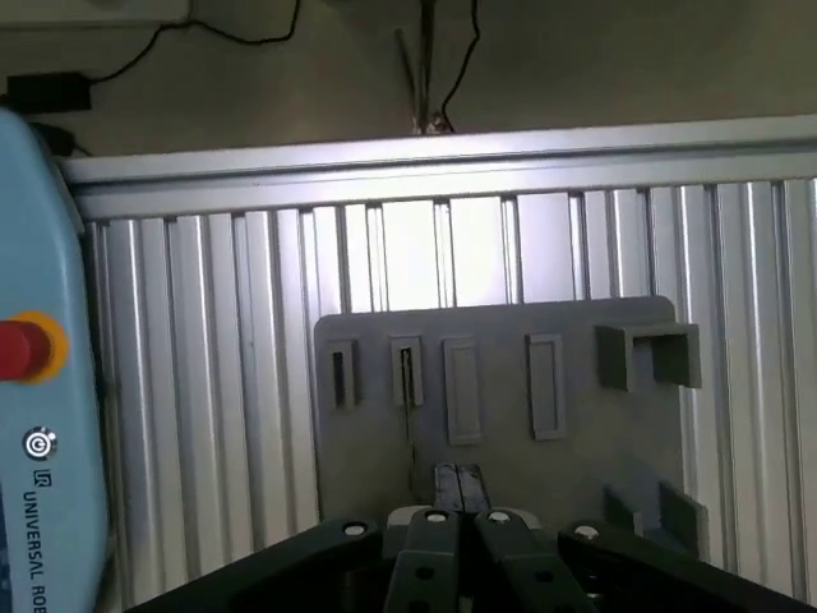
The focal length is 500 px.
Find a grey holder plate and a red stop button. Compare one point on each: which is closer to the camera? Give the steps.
Grey holder plate: pixel (506, 390), depth ≈ 28.5 cm
Red stop button: pixel (23, 341), depth ≈ 23.5 cm
Compare the depths: 23.5 < 28.5
Closer: red stop button
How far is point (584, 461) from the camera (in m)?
0.286
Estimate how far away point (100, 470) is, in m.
0.260
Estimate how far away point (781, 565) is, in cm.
29.6
